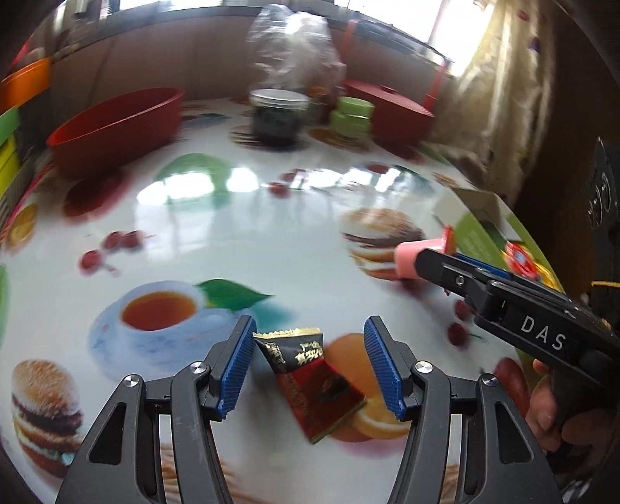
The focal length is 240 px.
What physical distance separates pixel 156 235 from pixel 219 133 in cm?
19.2

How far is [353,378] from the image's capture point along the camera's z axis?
12.1cm

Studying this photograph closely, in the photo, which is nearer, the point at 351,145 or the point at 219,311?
the point at 219,311

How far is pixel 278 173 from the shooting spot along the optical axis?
22.8 centimetres

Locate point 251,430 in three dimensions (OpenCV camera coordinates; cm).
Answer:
(-2.8, 8.4, 9.4)

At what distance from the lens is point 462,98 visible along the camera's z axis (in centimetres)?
51.0

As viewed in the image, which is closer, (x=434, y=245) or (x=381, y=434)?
(x=381, y=434)

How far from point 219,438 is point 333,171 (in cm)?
25.9

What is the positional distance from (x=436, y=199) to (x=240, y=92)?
436 millimetres

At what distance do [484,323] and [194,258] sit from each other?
170mm

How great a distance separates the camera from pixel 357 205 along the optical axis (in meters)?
0.219

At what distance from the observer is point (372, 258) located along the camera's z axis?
18.1cm

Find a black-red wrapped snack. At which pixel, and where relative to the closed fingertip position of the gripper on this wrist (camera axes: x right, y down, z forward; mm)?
[314, 384], offset (3, 26, -24)

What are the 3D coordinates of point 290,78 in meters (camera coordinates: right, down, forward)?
(-0.026, -0.277, 0.286)

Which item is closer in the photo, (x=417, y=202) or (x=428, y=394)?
(x=428, y=394)

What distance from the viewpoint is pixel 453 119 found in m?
0.563

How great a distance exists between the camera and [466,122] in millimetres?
554

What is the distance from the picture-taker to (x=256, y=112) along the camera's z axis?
0.250 meters
